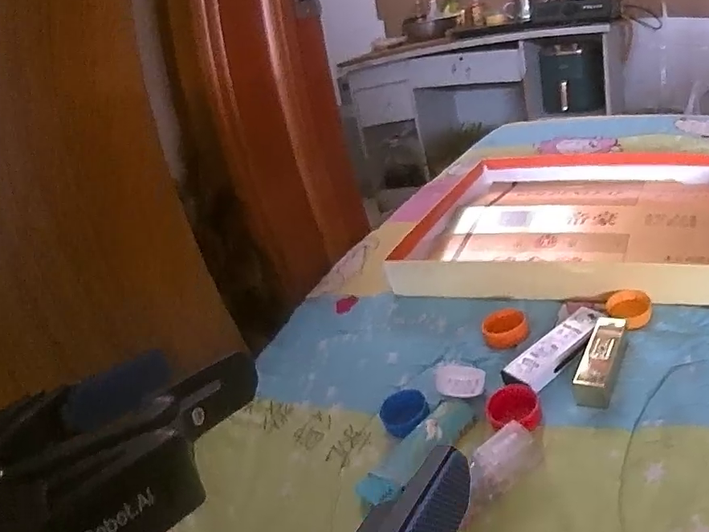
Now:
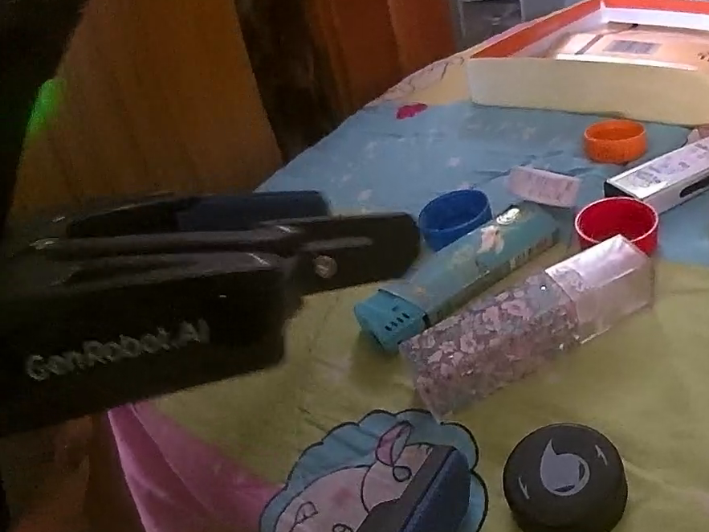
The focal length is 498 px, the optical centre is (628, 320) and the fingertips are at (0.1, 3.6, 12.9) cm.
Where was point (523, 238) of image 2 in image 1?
[454, 425]
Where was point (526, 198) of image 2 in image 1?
[449, 395]
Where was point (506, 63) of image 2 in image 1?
[413, 264]
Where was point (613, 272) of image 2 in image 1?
[514, 446]
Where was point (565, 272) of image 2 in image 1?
[484, 452]
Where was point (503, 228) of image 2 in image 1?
[439, 420]
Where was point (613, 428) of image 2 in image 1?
out of view
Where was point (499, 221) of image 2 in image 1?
[435, 414]
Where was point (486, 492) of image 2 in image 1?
out of view
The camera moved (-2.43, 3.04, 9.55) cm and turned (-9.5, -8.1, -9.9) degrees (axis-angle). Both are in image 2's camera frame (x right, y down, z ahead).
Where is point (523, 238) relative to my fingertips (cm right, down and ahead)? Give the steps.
In image 1: (454, 425)
Lens distortion: too large to triangulate
Depth by eye ≈ 18.0 cm
Right of the camera = (x - centre x) · depth / focal length = (523 - 628) · 18.0 / 498 = -3.8 cm
Down from the camera = (y - centre y) · depth / focal length = (238 - 320) · 18.0 / 498 = -3.0 cm
From the fingertips = (right, down, depth) - fingertips = (-3.8, -3.0, 18.0) - (0.1, 3.6, 12.9) = (-3.9, -6.6, 5.1) cm
Between the fingers? no
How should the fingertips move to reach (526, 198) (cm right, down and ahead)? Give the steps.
In image 1: (449, 395)
Lens distortion: too large to triangulate
Depth by eye ≈ 19.0 cm
Right of the camera ≈ -4.0 cm
Down from the camera ≈ -4.8 cm
From the fingertips = (right, down, depth) - fingertips = (-4.0, -4.8, 19.0) - (0.1, 3.6, 12.9) = (-4.1, -8.4, 6.1) cm
Between the fingers? no
